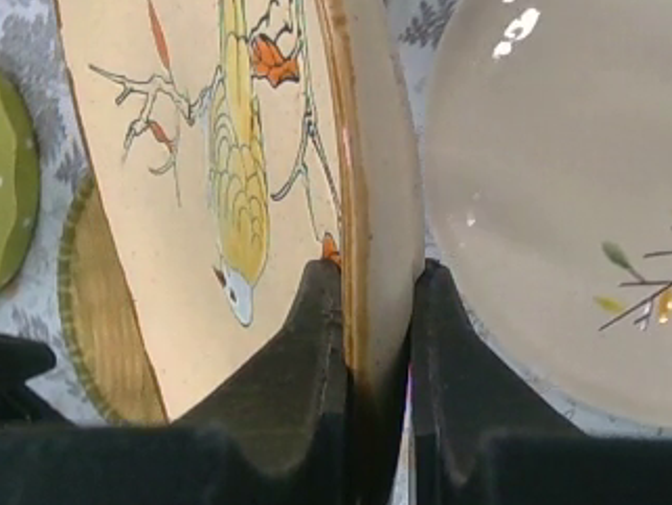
Q: the camera and the spot at x=306, y=68 more than 8.4 in apart?
A) Yes
B) No
A: B)
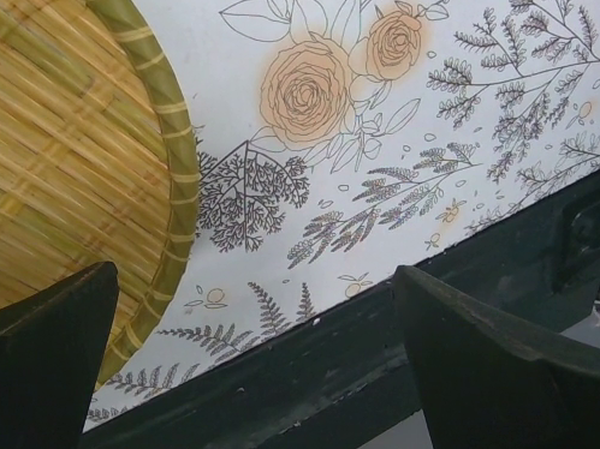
Q: the camera and the spot at x=164, y=309 more than 4 in apart?
A) Yes
B) No
A: A)
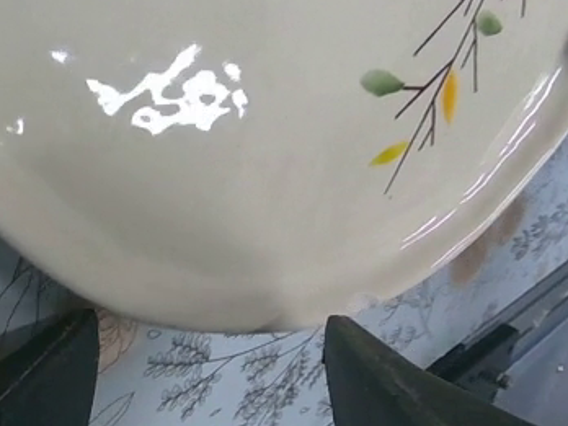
Q: the camera and the spot at x=475, y=407 more than 8 in apart?
A) No
B) Yes
A: A)
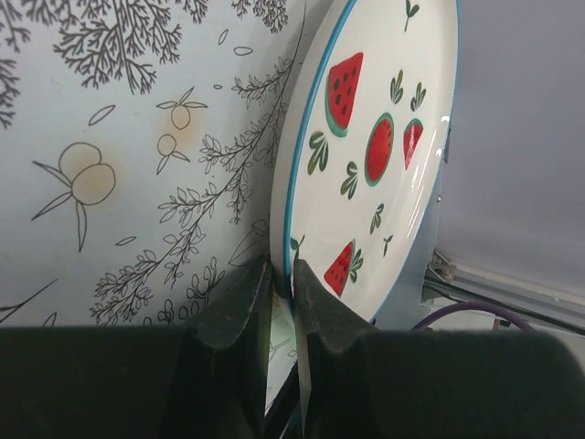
Q: the camera and the spot at x=20, y=322 more than 3.9 in apart?
A) Yes
B) No
A: B)
